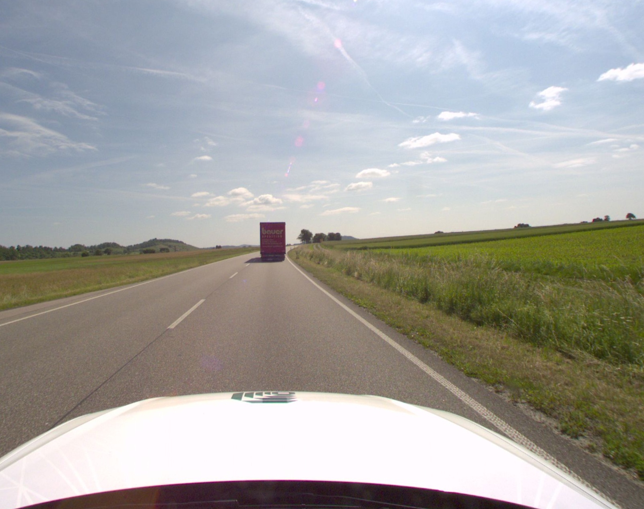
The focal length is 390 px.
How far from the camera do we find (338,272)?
74.7ft

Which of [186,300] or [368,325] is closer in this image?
[368,325]

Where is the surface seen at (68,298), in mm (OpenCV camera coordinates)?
(-8400, 1461, 11754)

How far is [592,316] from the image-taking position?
6.57m

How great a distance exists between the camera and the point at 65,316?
27.5ft

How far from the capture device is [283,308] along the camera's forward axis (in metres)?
9.45

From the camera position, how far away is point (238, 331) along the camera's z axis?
686 centimetres

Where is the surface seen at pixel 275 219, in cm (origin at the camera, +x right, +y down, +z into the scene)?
(-475, -342, 3794)

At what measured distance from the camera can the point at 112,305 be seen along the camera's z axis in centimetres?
997

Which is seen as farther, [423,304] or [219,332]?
[423,304]

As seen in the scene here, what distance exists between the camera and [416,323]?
7944 mm

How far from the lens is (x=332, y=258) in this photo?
28.7 metres

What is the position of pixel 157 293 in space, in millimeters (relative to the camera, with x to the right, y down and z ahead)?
(-5669, 1319, 12675)

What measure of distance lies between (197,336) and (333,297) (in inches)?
227

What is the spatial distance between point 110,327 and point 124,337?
40.7 inches

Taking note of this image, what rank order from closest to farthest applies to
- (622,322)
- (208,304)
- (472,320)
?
(622,322) → (472,320) → (208,304)

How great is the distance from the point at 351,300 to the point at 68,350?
7400mm

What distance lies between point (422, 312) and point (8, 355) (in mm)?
7845

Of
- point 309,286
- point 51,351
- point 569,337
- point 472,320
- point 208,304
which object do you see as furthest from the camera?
point 309,286

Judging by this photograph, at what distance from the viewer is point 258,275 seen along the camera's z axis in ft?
67.0

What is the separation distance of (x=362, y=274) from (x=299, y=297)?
770 cm

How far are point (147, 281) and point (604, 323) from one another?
55.6 feet

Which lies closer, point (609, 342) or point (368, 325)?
point (609, 342)
